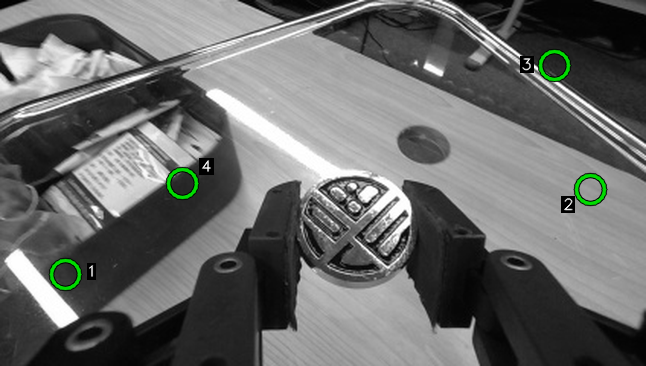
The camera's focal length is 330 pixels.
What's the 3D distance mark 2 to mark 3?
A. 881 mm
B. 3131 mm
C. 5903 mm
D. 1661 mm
D
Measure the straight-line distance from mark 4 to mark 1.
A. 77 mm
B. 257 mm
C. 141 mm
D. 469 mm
A
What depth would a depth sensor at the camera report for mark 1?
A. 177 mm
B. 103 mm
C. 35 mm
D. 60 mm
A
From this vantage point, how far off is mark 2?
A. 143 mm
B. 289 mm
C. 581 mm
B
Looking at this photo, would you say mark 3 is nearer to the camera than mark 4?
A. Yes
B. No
B
